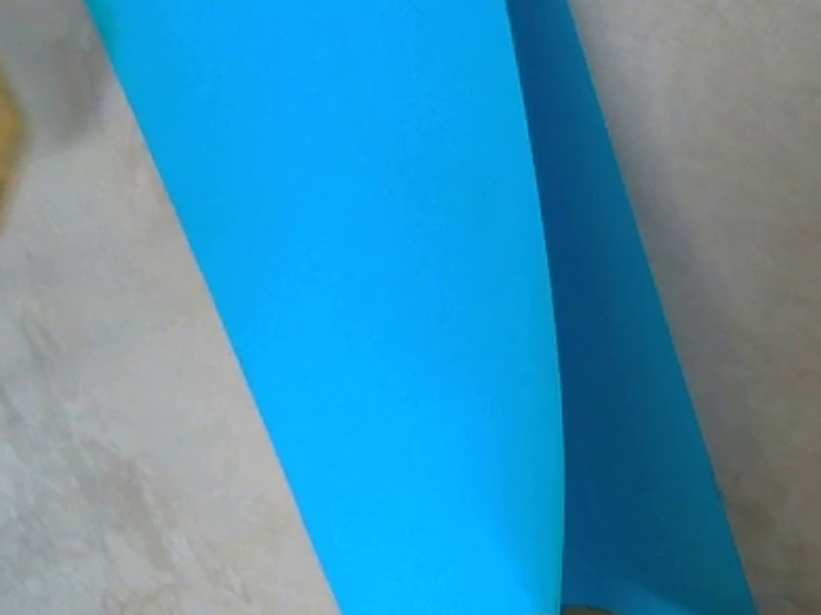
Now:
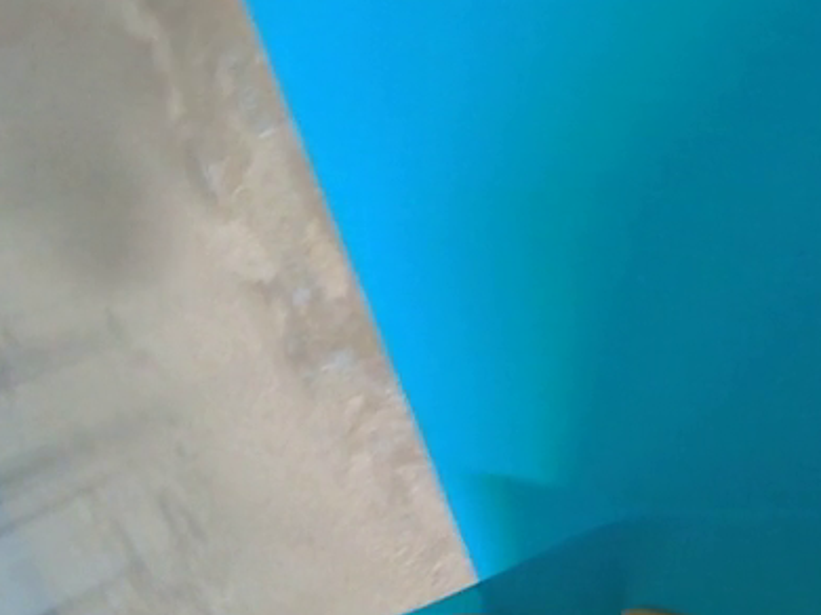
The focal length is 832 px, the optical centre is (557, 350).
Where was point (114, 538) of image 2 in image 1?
out of view
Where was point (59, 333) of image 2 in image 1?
out of view
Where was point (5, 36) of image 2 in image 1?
out of view
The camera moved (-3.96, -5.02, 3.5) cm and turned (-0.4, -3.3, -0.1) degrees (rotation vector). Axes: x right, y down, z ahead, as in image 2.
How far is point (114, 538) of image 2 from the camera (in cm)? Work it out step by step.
Same point in image 1: out of view, so can't triangulate
Depth: about 30.0 cm
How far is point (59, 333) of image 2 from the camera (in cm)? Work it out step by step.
Same point in image 1: out of view, so can't triangulate
Depth: about 23.9 cm
